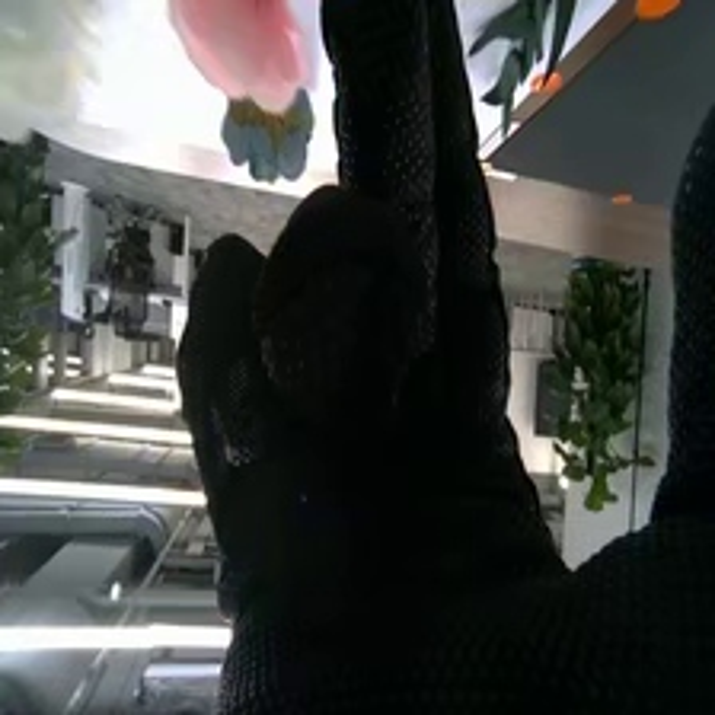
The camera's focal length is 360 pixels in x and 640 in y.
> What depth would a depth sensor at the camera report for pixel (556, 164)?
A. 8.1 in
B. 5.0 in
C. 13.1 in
A
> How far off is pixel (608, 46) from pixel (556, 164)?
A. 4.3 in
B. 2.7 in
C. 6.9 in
B
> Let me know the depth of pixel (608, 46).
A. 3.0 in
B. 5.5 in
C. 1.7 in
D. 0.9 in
B
